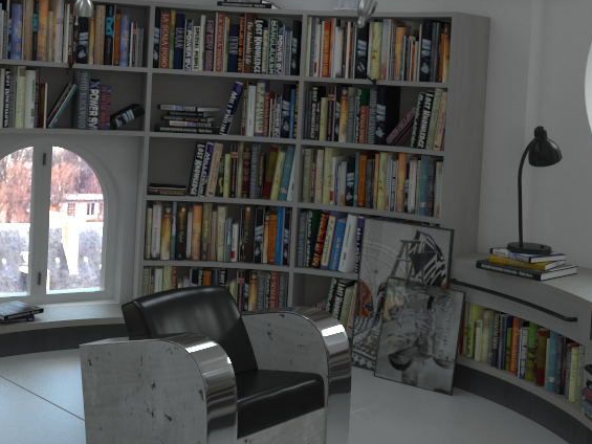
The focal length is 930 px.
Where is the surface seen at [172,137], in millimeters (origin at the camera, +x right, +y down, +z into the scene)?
(-778, -534, 5870)

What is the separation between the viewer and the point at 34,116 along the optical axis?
5310 millimetres

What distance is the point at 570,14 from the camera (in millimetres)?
4998

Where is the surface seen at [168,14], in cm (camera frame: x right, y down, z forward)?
(-76, -124, 547)

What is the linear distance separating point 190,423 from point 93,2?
9.81ft

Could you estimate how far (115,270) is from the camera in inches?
238

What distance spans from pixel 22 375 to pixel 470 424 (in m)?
2.34

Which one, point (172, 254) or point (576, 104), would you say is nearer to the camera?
point (576, 104)

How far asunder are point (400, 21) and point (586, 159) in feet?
4.40

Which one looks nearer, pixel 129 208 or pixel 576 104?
pixel 576 104

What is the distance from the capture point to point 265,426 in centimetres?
356

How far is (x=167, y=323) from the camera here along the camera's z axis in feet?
12.5

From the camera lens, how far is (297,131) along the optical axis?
5.53m

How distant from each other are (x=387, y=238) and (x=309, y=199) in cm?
59

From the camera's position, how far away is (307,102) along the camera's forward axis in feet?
18.2

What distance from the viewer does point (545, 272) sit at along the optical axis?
15.2 feet

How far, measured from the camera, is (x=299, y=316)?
3879 mm

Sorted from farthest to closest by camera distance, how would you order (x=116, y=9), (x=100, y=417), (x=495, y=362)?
(x=116, y=9), (x=495, y=362), (x=100, y=417)

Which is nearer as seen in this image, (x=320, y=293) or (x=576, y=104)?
(x=576, y=104)

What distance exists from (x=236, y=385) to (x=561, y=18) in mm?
2911

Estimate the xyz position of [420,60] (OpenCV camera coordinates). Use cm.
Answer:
(71, -92, 520)

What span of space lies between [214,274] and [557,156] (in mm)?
2195

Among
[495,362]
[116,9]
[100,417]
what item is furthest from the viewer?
[116,9]
